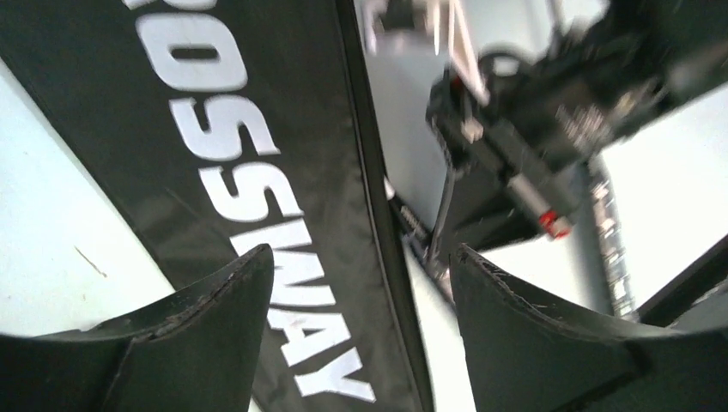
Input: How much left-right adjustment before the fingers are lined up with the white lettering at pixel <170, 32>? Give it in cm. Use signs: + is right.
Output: -11.5
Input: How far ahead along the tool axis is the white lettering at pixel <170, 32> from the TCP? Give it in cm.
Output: 13.9
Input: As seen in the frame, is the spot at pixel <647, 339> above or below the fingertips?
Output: below
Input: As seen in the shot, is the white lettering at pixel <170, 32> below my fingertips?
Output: no
